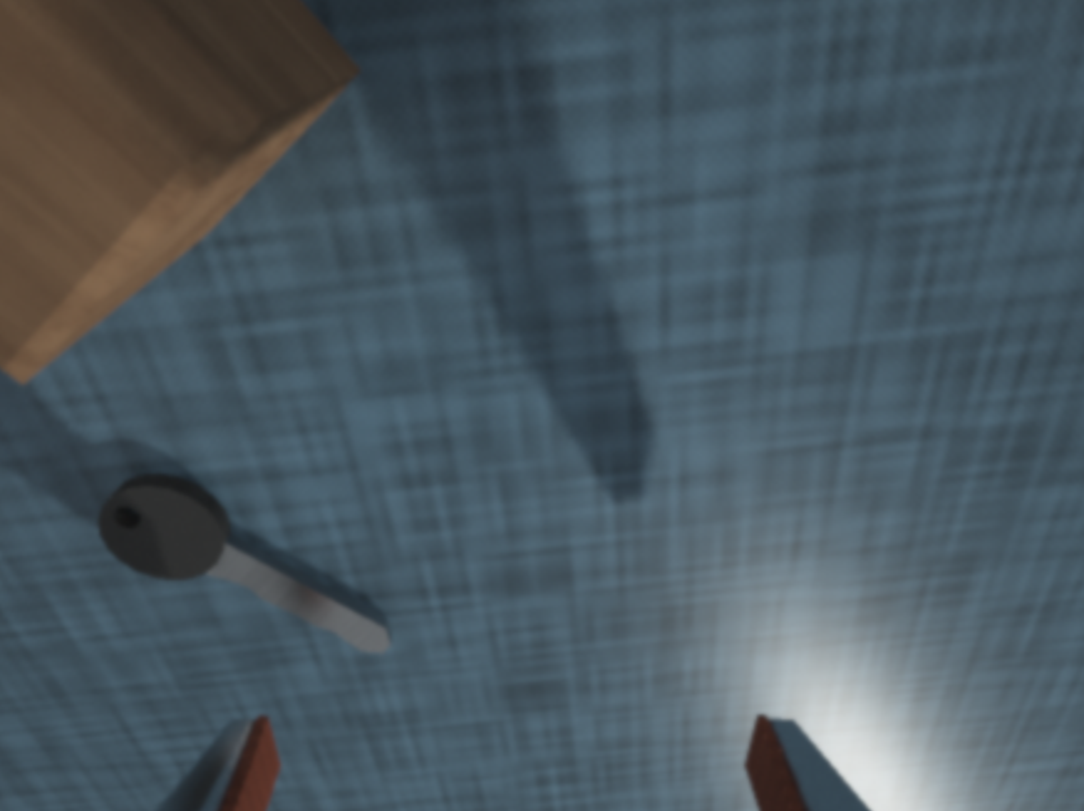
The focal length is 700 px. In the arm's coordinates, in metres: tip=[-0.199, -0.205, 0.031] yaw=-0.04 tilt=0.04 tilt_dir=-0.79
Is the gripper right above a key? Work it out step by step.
Key: at (204, 544)
Going straight down, the gripper lands at: (509, 643)
Offset right in the image ≈ -0.047 m
Offset up in the image ≈ 0.027 m
Image right, in the arm's axes = (cos(yaw), sin(yaw)) = (cos(-0.04), sin(-0.04)) = (0.999, -0.040)
Image up, in the arm's axes = (-sin(yaw), cos(yaw)) = (0.040, 0.999)
Move = offset right × image right + offset up × image up = -0.047 × (0.999, -0.040) + 0.027 × (0.040, 0.999) = (-0.046, 0.029) m
Target = tip + move = (-0.199, -0.205) + (-0.046, 0.029) = (-0.245, -0.176) m
Length of the move = √((-0.046)² + 0.029²) = 0.054 m
Lined up (within 0.02 m)? 0.054 ≥ 0.02, so no
